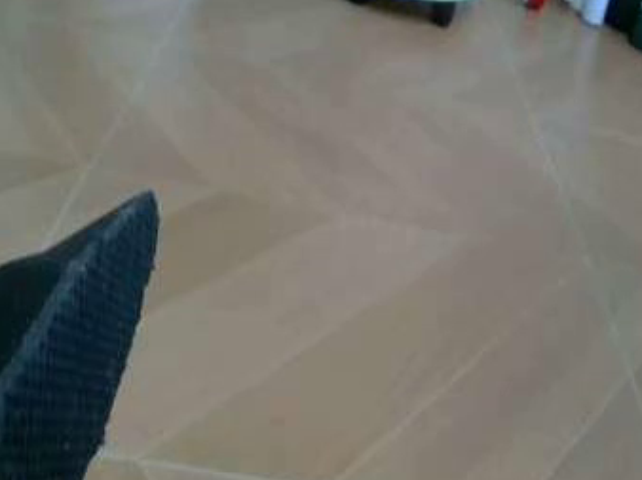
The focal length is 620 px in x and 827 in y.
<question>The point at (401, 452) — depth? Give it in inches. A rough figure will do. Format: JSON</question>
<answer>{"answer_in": 28}</answer>
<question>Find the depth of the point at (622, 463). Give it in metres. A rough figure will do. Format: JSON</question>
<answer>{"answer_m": 0.74}</answer>
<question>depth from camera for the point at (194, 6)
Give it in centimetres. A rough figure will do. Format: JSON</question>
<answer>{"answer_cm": 147}</answer>
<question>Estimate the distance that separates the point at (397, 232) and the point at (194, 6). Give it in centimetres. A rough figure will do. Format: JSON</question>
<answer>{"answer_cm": 77}</answer>
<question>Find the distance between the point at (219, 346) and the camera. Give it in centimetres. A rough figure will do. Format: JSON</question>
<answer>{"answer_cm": 78}</answer>
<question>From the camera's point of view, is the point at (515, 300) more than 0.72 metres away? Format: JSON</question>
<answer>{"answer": true}</answer>
